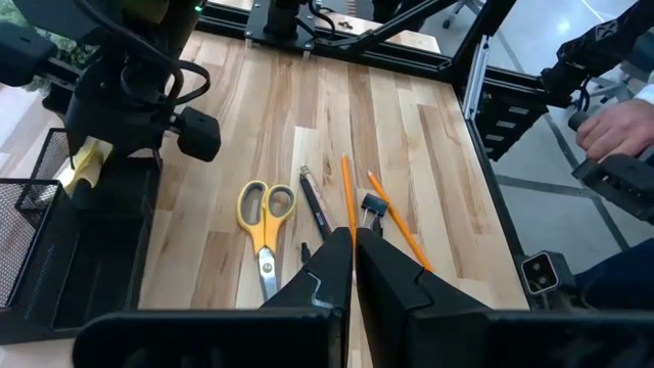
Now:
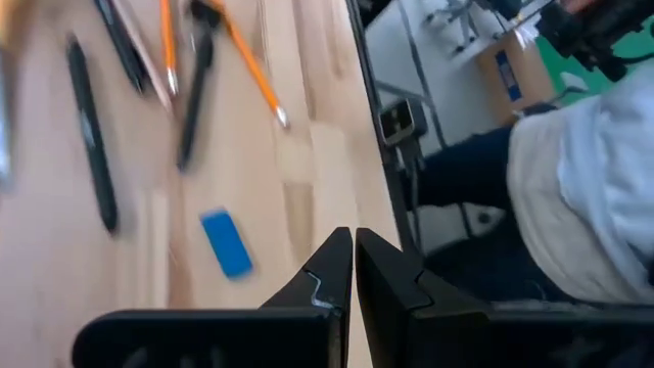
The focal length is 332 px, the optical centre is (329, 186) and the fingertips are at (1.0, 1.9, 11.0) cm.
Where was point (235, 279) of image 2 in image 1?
out of view
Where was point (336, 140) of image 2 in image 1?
[483, 293]
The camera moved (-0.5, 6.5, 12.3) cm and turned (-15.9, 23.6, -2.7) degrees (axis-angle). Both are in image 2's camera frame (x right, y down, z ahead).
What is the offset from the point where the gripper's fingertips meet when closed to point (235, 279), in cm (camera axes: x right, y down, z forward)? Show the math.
In image 1: out of view, so can't triangulate
Depth by eye ≈ 24.7 cm
Right of the camera = (x - centre x) · depth / focal length = (235 - 329) · 24.7 / 332 = -7.0 cm
Down from the camera = (y - centre y) · depth / focal length = (279 - 186) · 24.7 / 332 = 6.9 cm
From the fingertips = (right, down, depth) - fingertips = (-7.0, 6.9, 24.7) - (1.0, 1.9, 11.0) = (-8.0, 5.0, 13.7) cm
Between the fingers? no
